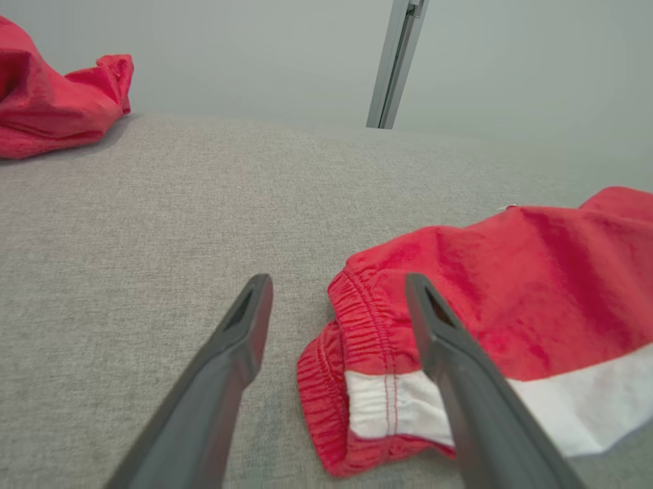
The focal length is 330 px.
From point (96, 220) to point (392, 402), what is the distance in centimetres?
19.7

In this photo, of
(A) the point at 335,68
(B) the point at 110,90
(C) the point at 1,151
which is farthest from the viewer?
(A) the point at 335,68

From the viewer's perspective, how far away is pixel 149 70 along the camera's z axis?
0.56 meters

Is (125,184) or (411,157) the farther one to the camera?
(411,157)

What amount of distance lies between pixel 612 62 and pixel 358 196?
0.82 metres

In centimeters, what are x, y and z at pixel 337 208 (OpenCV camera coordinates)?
(0.8, -2.6, 24.7)

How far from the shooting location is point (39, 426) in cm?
12.7

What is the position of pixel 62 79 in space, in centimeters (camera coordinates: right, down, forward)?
(-19.3, -12.1, 24.6)

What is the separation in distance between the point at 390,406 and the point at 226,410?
0.07m

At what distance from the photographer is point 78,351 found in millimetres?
148

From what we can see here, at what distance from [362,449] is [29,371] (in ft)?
0.45

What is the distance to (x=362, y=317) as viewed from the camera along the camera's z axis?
0.14m

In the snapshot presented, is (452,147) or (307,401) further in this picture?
(452,147)

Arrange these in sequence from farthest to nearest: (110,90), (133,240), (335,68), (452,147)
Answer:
(335,68) > (452,147) > (110,90) > (133,240)

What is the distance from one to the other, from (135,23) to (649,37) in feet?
3.32

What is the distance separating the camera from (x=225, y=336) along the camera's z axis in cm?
7.8

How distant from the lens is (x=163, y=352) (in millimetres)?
152

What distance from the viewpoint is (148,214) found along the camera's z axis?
21.6cm

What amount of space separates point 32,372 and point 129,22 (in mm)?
577

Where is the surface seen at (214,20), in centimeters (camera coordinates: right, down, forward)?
(-18.0, -36.1, 53.4)

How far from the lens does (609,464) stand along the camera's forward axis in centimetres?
14.5

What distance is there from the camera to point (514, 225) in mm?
159

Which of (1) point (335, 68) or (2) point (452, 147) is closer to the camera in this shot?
(2) point (452, 147)
